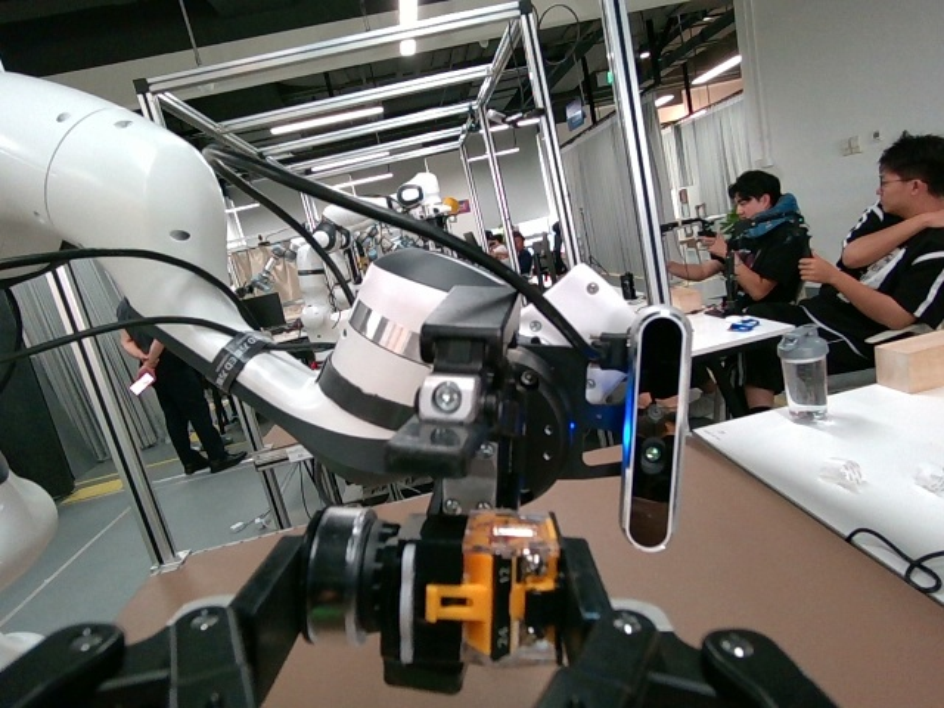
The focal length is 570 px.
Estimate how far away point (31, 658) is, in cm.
10.1
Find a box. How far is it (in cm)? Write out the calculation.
Pixel: (909, 365)
Endpoints: (906, 339), (917, 391)
Size in the image = √((917 - 906)² + (391 - 339)²) = 53 px
Physical size ≈ 11.9 cm
Depth = focal length × physical size / size in the image = 570 × 11.9 / 53 = 128.0 cm
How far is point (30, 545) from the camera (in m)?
0.538
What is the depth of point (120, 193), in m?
0.345
